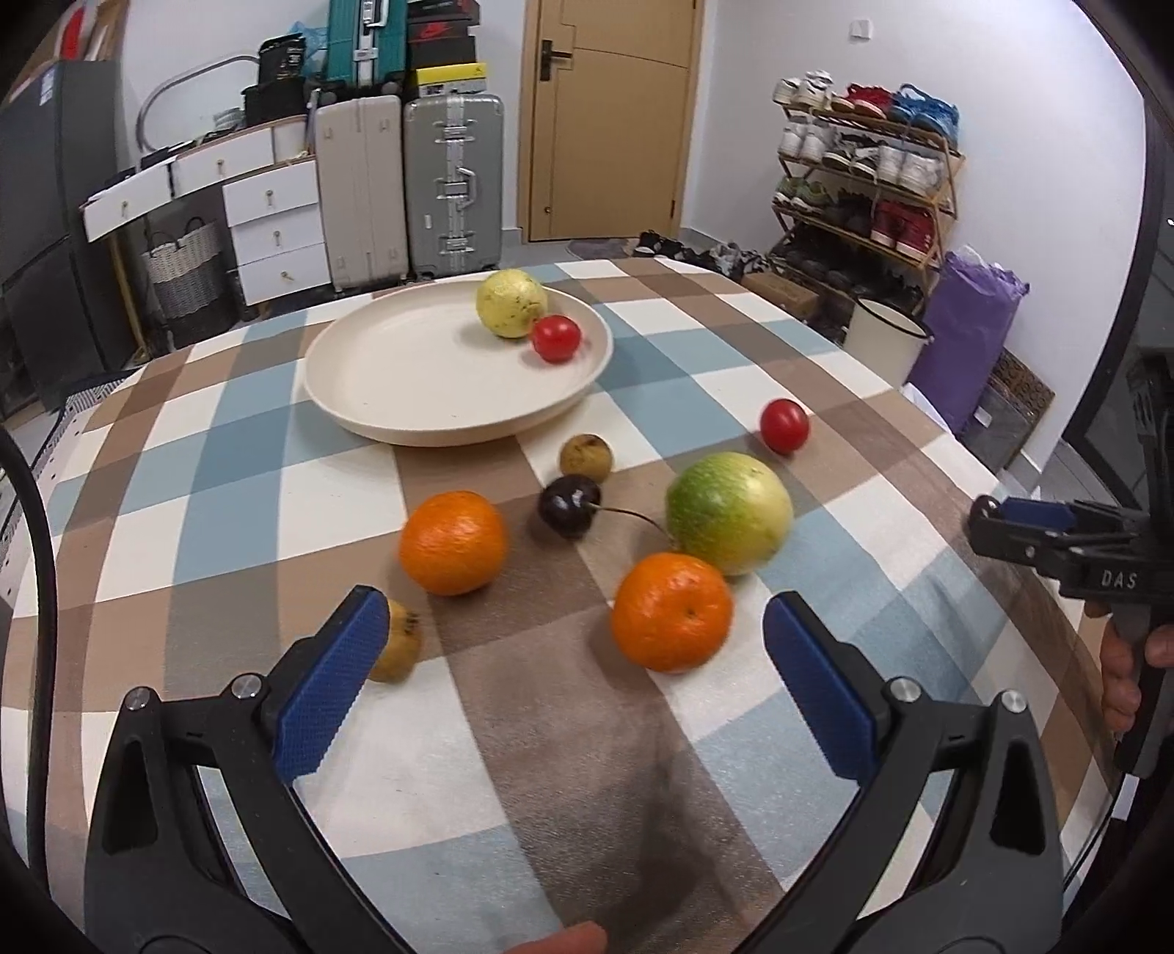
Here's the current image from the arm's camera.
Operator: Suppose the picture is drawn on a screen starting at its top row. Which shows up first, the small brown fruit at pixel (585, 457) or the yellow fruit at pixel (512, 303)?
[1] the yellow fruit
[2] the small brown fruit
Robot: 1
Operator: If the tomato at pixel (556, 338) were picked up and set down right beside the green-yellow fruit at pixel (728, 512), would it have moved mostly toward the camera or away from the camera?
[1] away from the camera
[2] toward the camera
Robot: 2
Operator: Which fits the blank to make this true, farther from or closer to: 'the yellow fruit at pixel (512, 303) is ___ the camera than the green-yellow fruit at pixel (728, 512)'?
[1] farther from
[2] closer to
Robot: 1
